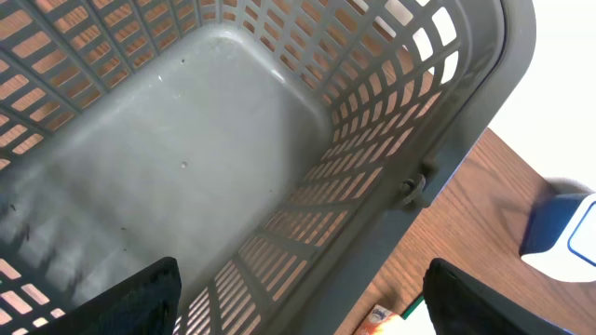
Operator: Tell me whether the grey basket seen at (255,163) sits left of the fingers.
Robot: Yes.
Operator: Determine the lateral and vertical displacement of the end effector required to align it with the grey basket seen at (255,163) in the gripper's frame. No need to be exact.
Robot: 6 centimetres to the left, 9 centimetres down.
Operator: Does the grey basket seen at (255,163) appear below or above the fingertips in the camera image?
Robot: Above.
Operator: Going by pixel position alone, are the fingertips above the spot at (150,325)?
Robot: Yes.
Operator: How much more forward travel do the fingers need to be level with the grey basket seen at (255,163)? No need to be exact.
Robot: Approx. 27 centimetres.
